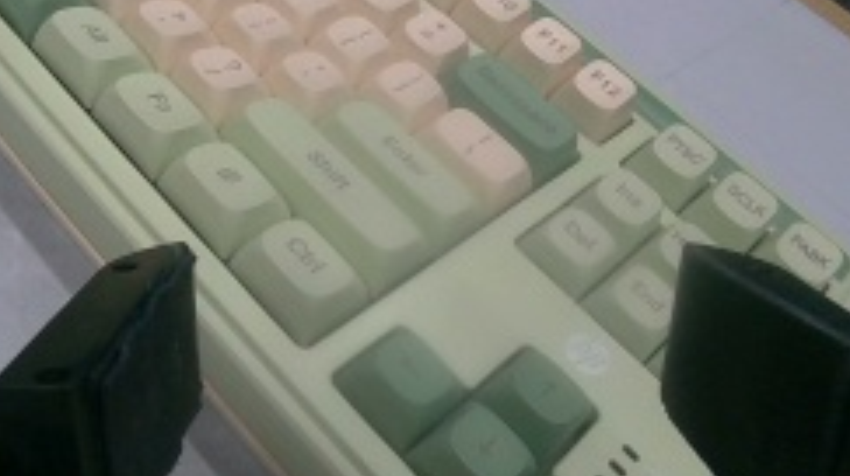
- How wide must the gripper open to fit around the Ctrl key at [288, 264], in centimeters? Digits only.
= 2.2
